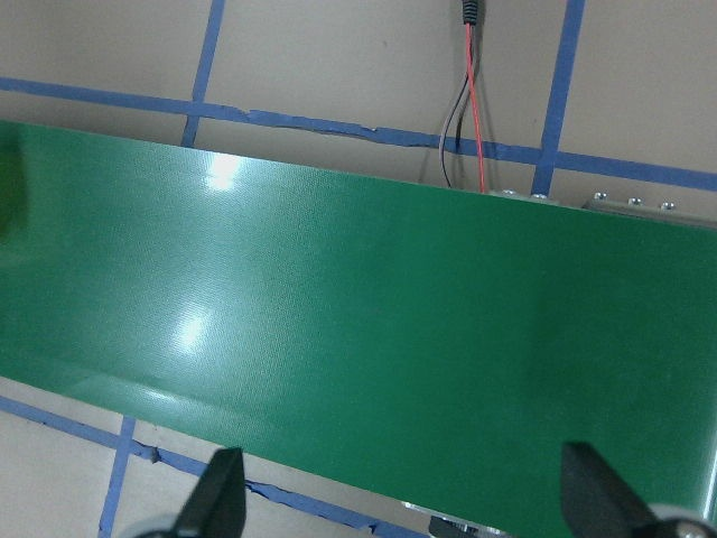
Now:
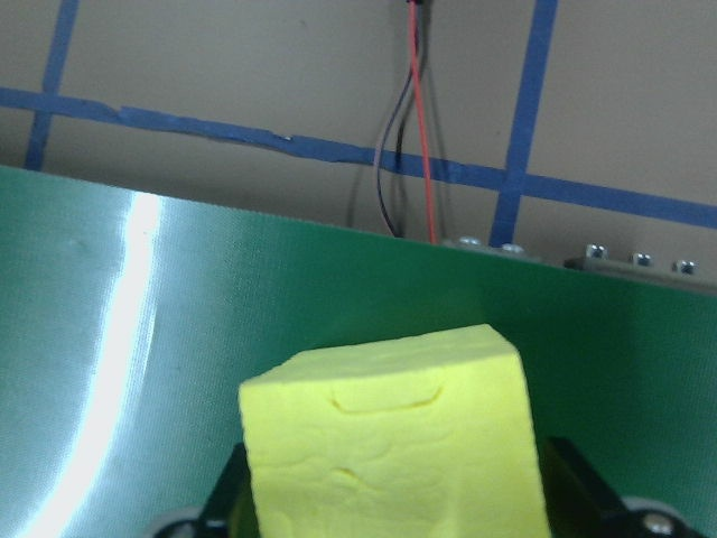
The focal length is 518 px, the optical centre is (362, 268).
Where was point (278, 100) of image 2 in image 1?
[366, 101]
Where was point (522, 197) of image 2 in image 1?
[555, 169]
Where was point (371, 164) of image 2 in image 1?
[436, 147]
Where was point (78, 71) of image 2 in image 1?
[219, 84]
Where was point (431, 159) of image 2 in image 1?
[483, 142]
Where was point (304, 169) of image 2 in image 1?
[385, 152]
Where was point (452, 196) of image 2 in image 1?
[499, 170]
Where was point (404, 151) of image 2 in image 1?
[462, 137]
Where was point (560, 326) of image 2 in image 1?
[571, 248]
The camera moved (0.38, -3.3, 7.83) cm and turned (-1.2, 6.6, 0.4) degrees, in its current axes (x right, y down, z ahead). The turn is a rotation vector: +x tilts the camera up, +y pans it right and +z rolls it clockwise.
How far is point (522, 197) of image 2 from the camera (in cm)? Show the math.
In image 1: (555, 169)
Lens distortion: small
Without the rotation = (555, 169) rotated by (1.2, -6.6, -0.4) degrees = (490, 160)
Shift in y = 160 − 197 = -37 px
Pixels from centre = 160 − 268 = -108 px
Depth = (focal length × move down − pixels from centre × move ahead) / shift = (518 × (-3.3) − (-108) × 7.83) / (-37) = (-1709.4 − (-845.64)) / (-37) = -863.76 / (-37) = 23.3 cm
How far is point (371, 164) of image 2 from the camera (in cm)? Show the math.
In image 1: (436, 147)
Lens distortion: small
Without the rotation = (436, 147) rotated by (1.2, -6.6, -0.4) degrees = (375, 136)
Shift in y = 136 − 164 = -28 px
Pixels from centre = 136 − 268 = -132 px
Depth = (focal length × move down − pixels from centre × move ahead) / shift = (518 × (-3.3) − (-132) × 7.83) / (-28) = (-1709.4 − (-1033.56)) / (-28) = -675.84 / (-28) = 24.1 cm
